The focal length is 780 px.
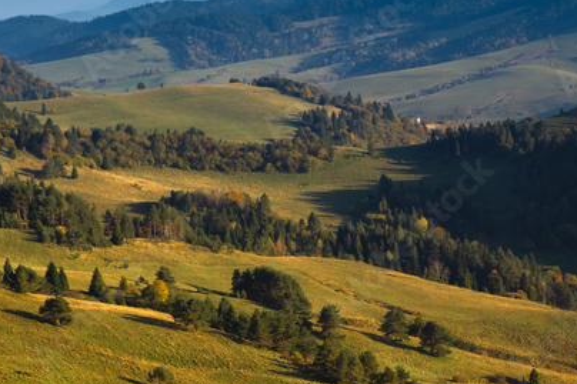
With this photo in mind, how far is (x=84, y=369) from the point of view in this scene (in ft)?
237

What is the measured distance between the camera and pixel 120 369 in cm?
7458

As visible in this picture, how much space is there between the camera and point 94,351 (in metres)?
77.4

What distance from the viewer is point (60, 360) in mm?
72745
